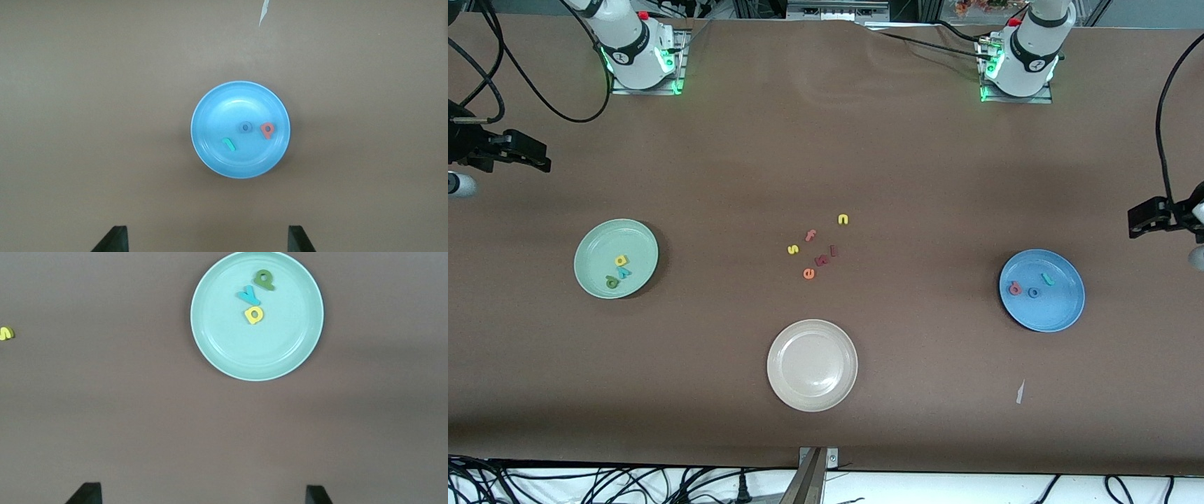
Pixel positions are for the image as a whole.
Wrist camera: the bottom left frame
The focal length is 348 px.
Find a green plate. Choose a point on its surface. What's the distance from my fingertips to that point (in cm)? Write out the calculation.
Where the fingertips would meet: pixel (207, 492), depth ≈ 16.4 cm
Green plate: pixel (290, 342), depth ≈ 54.9 cm
Forward = object depth − fingertip depth = 54.9 − 16.4 = 38.5 cm
Right of the fingertips ≈ 10.7 cm
Down from the fingertips ≈ -9.8 cm
Total distance = √(forward² + right² + down²) = √(38.5² + 10.7² + (-9.8)²) = 41.1 cm
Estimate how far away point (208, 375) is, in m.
0.575
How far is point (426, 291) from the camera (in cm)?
52.0
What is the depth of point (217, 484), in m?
0.629
